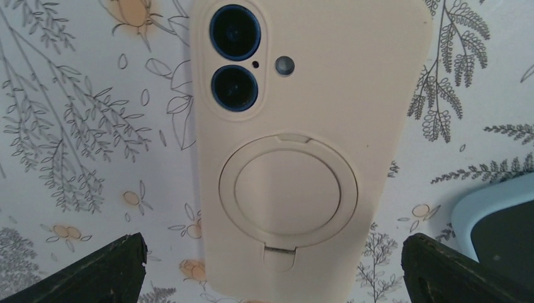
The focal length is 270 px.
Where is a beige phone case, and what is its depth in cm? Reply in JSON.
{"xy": [295, 154], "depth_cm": 10.6}
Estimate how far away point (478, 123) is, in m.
0.102
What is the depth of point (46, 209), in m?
0.150
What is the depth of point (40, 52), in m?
0.108
